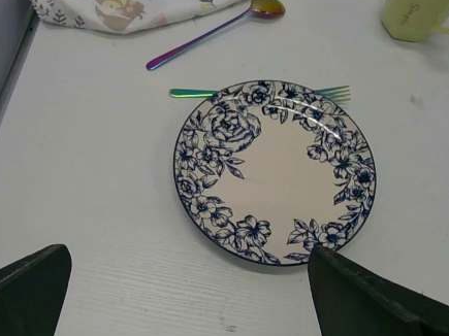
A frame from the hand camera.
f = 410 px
**What lateral offset separates the fork from the gripper's fingertips in centimetres? Tell me briefly.**
Around 16.8 centimeters right.

**Sideways distance, fingertips to the plate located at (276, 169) in centimetres? Tell me briefly.**
Just about 8.3 centimeters right.

